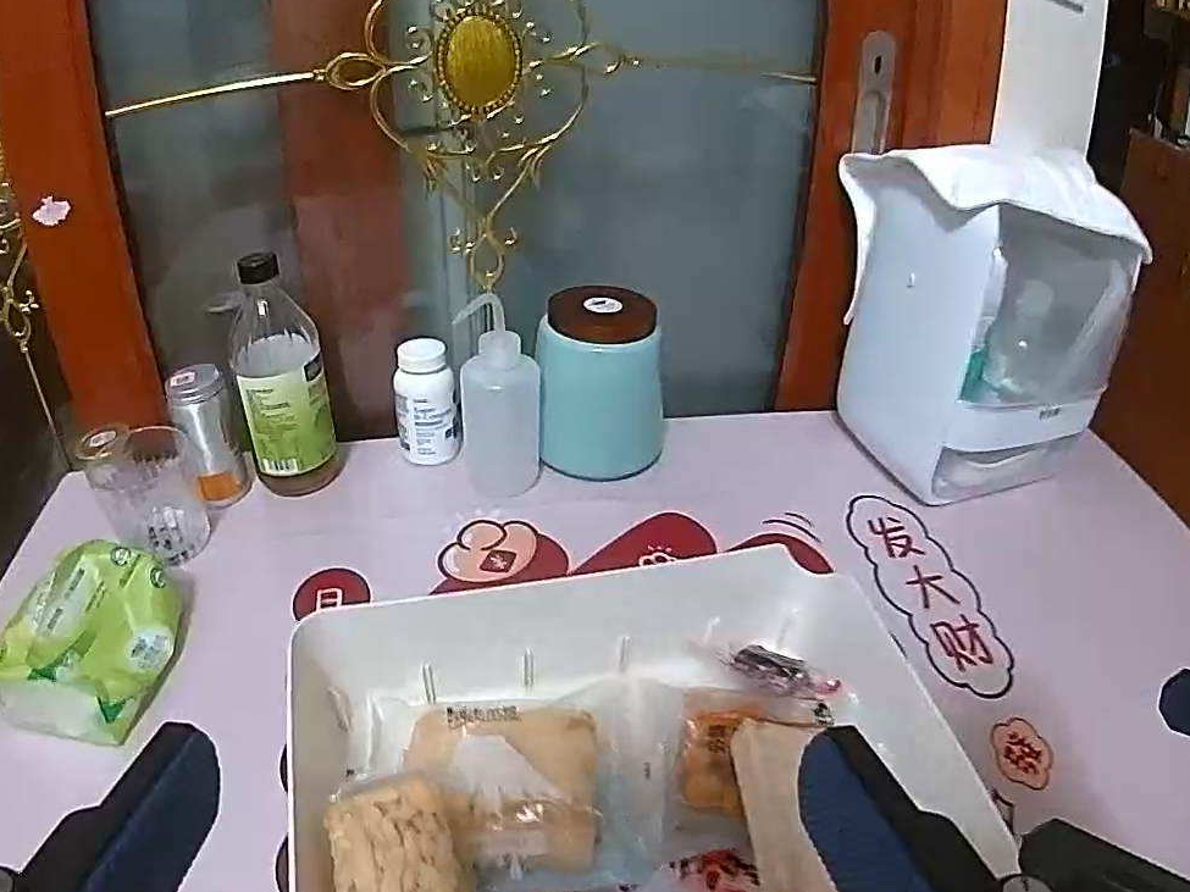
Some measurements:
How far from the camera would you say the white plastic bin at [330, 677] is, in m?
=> 0.406 m
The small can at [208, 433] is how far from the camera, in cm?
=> 55.7 cm
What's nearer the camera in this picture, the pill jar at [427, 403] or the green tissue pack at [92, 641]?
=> The green tissue pack
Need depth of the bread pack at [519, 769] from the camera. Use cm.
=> 36.3 cm
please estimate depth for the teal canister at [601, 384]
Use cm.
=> 55.4 cm
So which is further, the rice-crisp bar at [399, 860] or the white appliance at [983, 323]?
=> The white appliance
